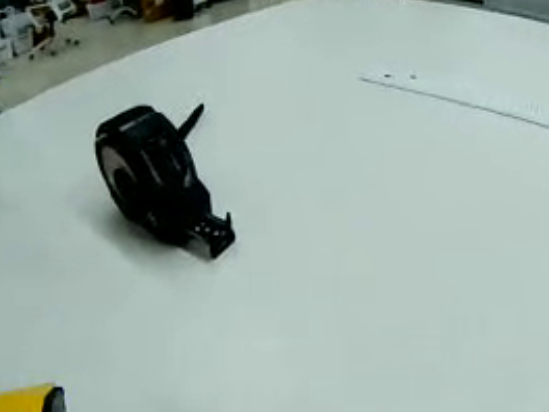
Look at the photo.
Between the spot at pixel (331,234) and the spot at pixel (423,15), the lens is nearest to the spot at pixel (331,234).
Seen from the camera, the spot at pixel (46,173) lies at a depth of 43 cm.
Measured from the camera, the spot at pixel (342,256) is 29 cm away.
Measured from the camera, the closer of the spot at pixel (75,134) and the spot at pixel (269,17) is the spot at pixel (75,134).
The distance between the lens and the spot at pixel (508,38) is 71 cm.
